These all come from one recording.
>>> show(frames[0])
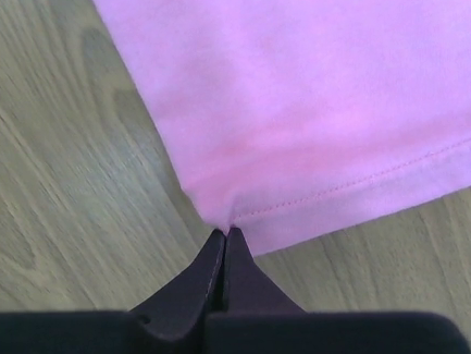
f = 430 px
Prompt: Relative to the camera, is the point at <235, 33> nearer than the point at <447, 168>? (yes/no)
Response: yes

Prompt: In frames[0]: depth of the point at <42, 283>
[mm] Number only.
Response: 193

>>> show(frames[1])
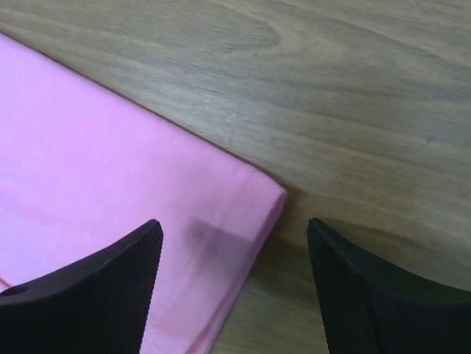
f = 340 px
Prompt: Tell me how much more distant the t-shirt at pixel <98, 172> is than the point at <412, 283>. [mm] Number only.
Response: 116

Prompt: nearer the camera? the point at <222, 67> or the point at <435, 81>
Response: point at <435, 81>

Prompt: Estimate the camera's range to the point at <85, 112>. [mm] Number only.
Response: 191

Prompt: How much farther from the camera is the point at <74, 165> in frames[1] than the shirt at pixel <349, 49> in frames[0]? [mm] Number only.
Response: 37

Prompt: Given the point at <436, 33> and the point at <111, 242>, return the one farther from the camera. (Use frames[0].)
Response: point at <111, 242>

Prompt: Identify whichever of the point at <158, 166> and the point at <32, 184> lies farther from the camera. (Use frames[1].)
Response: point at <32, 184>

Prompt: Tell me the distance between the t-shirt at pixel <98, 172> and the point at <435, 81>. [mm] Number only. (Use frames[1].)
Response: 172

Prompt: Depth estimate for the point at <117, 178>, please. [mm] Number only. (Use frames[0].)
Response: 175

